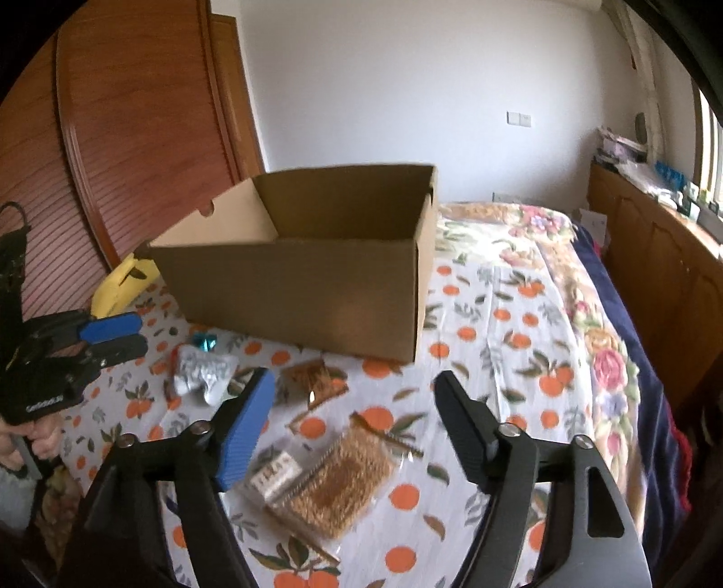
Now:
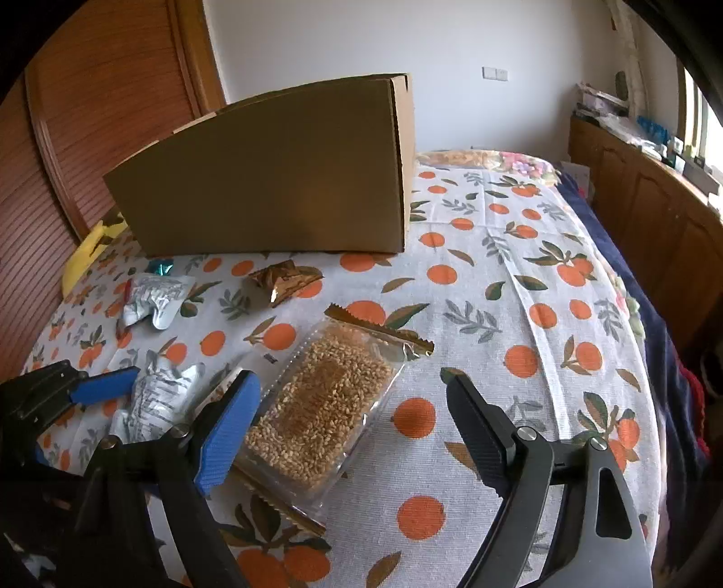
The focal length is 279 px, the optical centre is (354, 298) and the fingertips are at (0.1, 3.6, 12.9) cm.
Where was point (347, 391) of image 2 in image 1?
[362, 480]
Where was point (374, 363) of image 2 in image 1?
[381, 461]
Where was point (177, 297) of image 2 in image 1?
[223, 376]
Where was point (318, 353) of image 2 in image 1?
[343, 452]
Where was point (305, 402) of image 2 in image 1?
[333, 485]
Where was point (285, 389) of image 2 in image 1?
[320, 474]
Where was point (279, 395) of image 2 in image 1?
[315, 478]
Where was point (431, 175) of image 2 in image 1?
[447, 270]
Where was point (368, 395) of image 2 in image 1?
[376, 484]
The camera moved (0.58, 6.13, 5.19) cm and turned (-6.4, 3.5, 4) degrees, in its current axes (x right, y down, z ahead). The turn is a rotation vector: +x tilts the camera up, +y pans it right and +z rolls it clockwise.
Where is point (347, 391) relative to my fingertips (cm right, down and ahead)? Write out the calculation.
Same point in image 1: (362, 480)
Lens distortion: too large to triangulate
Depth by eye ≈ 11.3 cm
Right of the camera = (x - centre x) × depth / focal length = (347 - 354) × 11.3 / 279 = -0.3 cm
Down from the camera = (y - centre y) × depth / focal length = (391 - 298) × 11.3 / 279 = 3.8 cm
Offset = (right, down, depth) - fingertips = (-0.3, 3.8, 11.3) - (0.1, 3.6, 12.9) = (-0.4, 0.2, -1.6) cm
If I closed now, would that point be between the fingertips? yes
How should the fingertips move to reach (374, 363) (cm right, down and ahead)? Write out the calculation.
Same point in image 1: (381, 461)
Lens distortion: too large to triangulate
Depth by eye ≈ 12.3 cm
Right of the camera = (x - centre x) × depth / focal length = (374 - 354) × 12.3 / 279 = 0.9 cm
Down from the camera = (y - centre y) × depth / focal length = (363 - 298) × 12.3 / 279 = 2.9 cm
Offset = (right, down, depth) - fingertips = (0.9, 2.9, 12.3) - (0.1, 3.6, 12.9) = (0.8, -0.7, -0.6) cm
If I closed now, would that point be between the fingertips? yes
